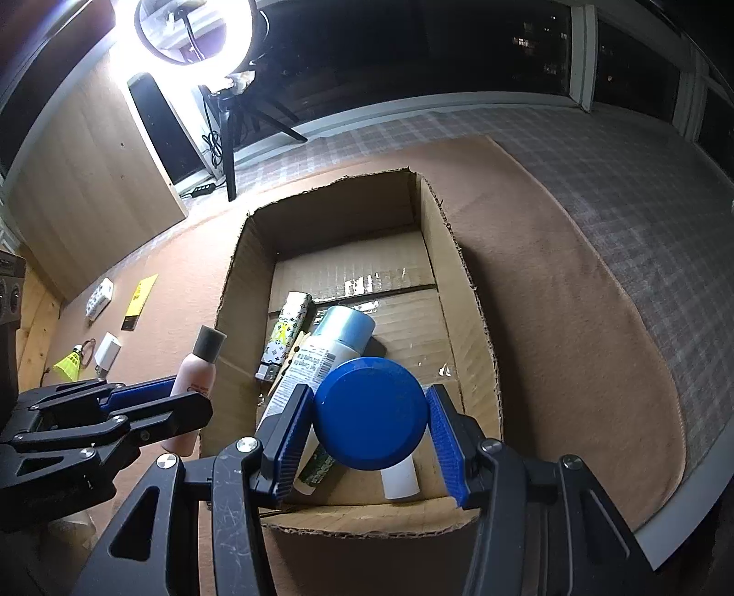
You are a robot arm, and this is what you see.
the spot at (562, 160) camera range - 30.2 centimeters.
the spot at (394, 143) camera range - 38.7 centimeters.
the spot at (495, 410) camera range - 12.0 centimeters.
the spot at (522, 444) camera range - 15.7 centimeters.
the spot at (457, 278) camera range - 17.4 centimeters.
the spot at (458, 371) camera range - 18.5 centimeters.
